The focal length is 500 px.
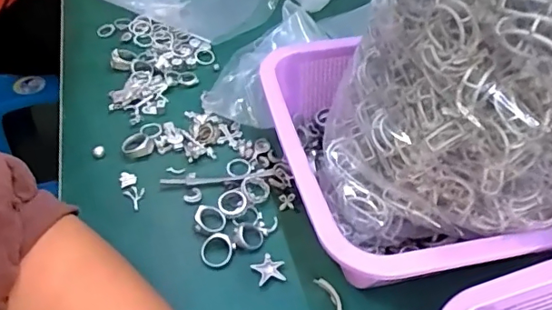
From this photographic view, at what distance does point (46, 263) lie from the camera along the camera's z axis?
286 millimetres

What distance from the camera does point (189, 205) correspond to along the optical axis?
40.6 cm

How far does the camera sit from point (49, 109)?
47.26 inches

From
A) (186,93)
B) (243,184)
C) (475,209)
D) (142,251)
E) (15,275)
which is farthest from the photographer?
(186,93)

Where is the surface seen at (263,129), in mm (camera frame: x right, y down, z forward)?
(-12, -24, 464)

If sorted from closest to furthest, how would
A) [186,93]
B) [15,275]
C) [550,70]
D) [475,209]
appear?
[550,70] < [15,275] < [475,209] < [186,93]

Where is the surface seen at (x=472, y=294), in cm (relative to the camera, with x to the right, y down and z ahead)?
(11.3, 8.0, 30.5)

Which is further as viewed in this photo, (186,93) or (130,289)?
(186,93)

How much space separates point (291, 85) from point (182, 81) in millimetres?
128

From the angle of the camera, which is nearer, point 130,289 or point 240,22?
point 130,289

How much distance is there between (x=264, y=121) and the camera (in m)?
0.46

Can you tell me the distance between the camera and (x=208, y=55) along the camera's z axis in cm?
54.4

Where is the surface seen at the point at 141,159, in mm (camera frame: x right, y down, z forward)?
(-119, 4, 436)

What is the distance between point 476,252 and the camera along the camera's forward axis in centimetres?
30.5

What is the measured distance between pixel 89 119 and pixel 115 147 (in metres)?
0.05

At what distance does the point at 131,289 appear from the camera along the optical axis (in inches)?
11.55

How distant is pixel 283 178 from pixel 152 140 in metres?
0.12

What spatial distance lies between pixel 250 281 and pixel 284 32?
0.22m

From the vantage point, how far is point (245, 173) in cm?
43.4

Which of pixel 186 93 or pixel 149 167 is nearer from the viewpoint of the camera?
pixel 149 167

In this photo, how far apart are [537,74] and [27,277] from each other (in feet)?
0.92

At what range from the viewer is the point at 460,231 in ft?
1.07

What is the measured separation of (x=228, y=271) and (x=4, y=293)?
0.509 feet
